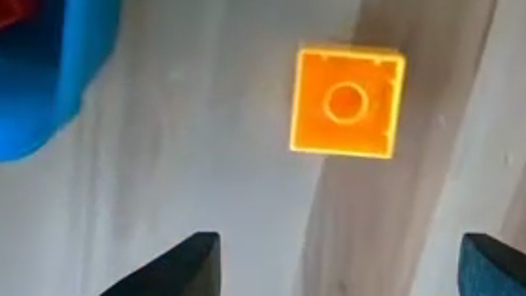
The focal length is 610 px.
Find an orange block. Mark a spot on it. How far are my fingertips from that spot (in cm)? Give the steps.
Where the fingertips would meet: pixel (351, 265), depth ≈ 11.0 cm
Orange block: pixel (345, 102), depth ≈ 19.2 cm
Forward = object depth - fingertip depth = 19.2 - 11.0 = 8.2 cm
Right of the fingertips ≈ 0.6 cm
Down from the fingertips ≈ -3.7 cm
Total distance = sqrt(forward^2 + right^2 + down^2) = sqrt(8.2^2 + 0.6^2 + (-3.7)^2) = 9.0 cm
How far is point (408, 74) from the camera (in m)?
0.21
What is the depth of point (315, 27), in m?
0.21
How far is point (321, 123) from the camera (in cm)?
19.3
